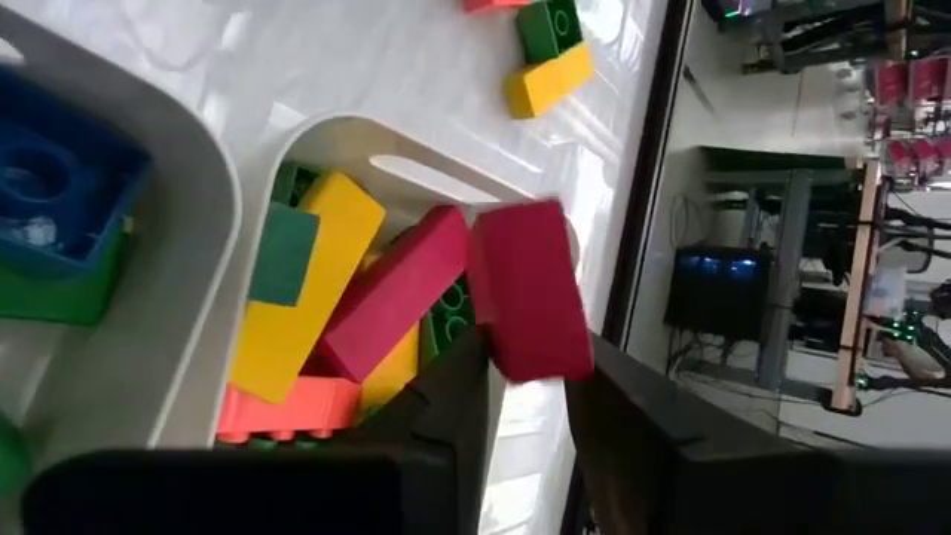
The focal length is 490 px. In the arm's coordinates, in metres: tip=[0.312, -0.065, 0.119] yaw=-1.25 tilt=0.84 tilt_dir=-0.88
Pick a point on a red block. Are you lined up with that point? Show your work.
Red block: at (531, 292)
Spot straight below the gripper: (339, 309)
Gap right in the image ≈ -0.020 m, ignoring height (the point only appears right of the landing spot because of the viewpoint)
Gap up in the image ≈ 0.017 m
Image right, in the arm's axes = (cos(yaw), sin(yaw)) = (cos(-1.25), sin(-1.25)) = (0.315, -0.949)
Image up, in the arm's axes = (-sin(yaw), cos(yaw)) = (0.949, 0.315)
Move = gap right * image right + gap up * image up = -0.020 * (0.315, -0.949) + 0.017 * (0.949, 0.315) = (0.010, 0.024) m
New position = tip + move = (0.312, -0.065) + (0.010, 0.024) = (0.322, -0.041) m
Length of the move = sqrt(0.010^2 + 0.024^2) = 0.026 m
Lined up (within 0.02 m)? 0.026 >= 0.02, so no
